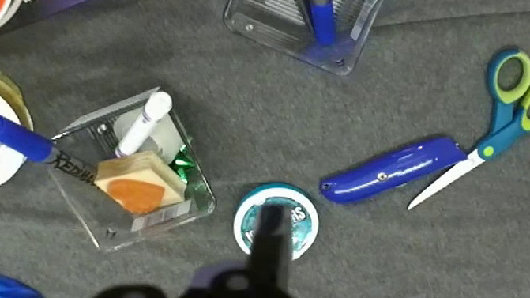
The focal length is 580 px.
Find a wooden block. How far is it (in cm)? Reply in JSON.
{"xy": [135, 179], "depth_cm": 44.6}
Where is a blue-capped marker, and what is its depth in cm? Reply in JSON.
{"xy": [1, 130], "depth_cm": 36.5}
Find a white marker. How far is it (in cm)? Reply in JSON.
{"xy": [159, 102], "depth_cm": 39.7}
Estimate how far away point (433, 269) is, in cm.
61.0
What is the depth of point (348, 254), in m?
0.584
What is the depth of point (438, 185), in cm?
56.6
